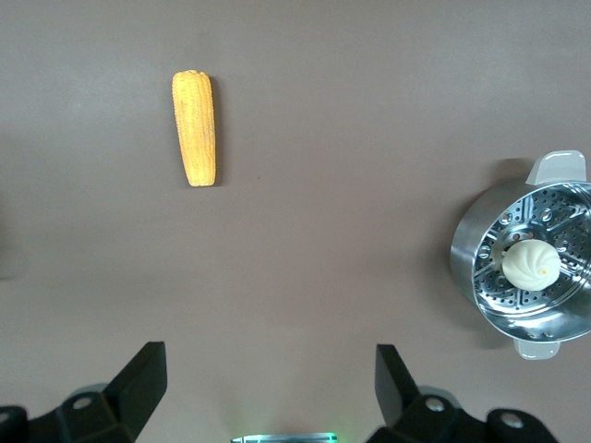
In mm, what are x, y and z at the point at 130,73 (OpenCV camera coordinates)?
(-236, -212, 501)

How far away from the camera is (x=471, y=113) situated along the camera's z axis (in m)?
0.512

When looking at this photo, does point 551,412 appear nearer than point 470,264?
No

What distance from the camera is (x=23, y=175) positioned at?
1.769 feet

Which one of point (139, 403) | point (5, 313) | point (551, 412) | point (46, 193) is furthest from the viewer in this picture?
point (551, 412)

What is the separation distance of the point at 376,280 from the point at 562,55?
1.357 feet

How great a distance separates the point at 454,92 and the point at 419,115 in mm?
57

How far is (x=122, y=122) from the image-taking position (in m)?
0.518

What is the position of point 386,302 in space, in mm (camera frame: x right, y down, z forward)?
(146, 131, 590)

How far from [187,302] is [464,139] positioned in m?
0.503

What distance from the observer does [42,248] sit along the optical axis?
570 mm

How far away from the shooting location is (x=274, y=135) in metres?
0.522

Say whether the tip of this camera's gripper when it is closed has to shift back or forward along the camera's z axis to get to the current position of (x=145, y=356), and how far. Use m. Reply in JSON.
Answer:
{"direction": "back", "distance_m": 0.031}

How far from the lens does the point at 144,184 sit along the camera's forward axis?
542 millimetres

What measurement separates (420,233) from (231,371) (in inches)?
15.78

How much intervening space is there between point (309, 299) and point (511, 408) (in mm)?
427

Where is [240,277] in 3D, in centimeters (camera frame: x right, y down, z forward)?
(-9.3, 8.8, 58.0)

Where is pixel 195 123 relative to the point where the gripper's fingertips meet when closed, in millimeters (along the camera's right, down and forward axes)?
(-126, -193, 311)

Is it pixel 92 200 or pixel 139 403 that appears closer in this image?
pixel 139 403

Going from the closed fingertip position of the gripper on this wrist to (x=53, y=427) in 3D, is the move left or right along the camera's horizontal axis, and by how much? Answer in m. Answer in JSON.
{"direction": "left", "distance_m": 0.057}

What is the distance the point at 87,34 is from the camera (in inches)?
19.20

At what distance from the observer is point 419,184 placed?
53.9 centimetres

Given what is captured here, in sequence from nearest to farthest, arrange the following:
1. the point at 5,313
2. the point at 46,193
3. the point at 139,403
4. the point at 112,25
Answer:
the point at 139,403, the point at 112,25, the point at 46,193, the point at 5,313

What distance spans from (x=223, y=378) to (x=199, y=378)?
1.69 inches

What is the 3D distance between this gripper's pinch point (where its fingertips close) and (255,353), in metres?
0.486

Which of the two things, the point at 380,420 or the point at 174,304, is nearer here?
the point at 174,304

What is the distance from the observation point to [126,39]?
1.604 feet
